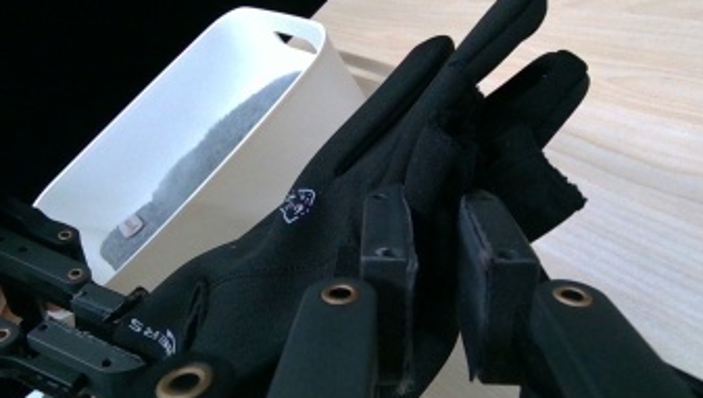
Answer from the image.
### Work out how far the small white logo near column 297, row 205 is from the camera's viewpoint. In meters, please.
0.150 m

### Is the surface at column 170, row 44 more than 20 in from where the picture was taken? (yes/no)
yes

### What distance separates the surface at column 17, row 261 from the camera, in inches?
7.5 in

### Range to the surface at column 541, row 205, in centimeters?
10.7 cm

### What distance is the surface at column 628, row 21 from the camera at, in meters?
0.310 m

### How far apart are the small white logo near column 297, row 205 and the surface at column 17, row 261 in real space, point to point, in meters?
0.124 m

